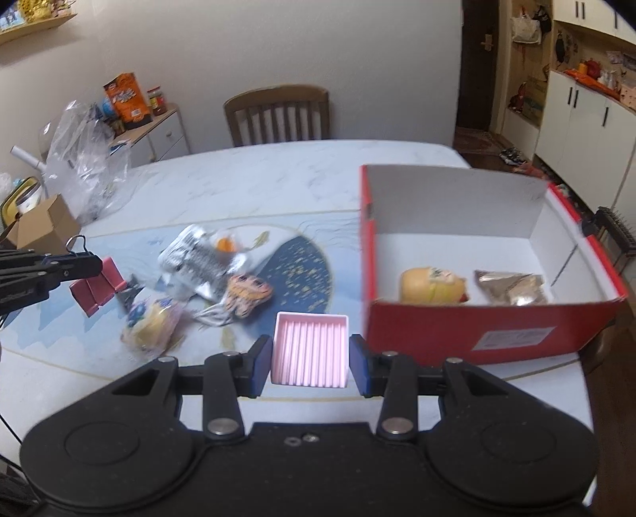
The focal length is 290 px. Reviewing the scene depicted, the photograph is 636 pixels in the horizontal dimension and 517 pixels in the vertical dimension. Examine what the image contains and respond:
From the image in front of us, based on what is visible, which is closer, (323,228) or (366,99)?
(323,228)

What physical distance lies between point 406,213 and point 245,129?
108.8cm

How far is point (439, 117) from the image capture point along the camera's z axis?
113.7 cm

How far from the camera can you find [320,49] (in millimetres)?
958

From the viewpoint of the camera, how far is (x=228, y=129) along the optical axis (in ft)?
4.045

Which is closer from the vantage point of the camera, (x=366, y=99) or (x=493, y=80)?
(x=366, y=99)

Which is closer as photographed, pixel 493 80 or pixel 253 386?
pixel 253 386

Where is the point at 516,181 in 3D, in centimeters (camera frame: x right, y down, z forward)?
(27.6, -12.2, 31.5)

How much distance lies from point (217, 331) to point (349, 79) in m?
1.171

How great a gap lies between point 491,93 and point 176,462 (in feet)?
11.142

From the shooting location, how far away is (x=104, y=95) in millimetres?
952

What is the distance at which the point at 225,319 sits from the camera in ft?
1.069

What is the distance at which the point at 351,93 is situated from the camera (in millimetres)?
1098

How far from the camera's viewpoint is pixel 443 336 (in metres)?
0.218

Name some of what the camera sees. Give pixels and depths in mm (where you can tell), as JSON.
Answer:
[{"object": "yellow snack pack", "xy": [431, 284], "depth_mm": 277}, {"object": "brown foil packet", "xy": [513, 288], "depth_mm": 275}, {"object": "wooden chair", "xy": [278, 115], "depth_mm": 1180}, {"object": "red cardboard box", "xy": [469, 322], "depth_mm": 201}, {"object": "clear plastic bag", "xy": [86, 155]}, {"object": "small brown carton", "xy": [44, 225]}]

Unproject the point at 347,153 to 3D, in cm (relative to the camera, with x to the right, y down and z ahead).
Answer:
(7.6, -25.4, 59.9)

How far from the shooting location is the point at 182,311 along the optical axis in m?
0.318

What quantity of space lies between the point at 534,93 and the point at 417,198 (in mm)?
2602
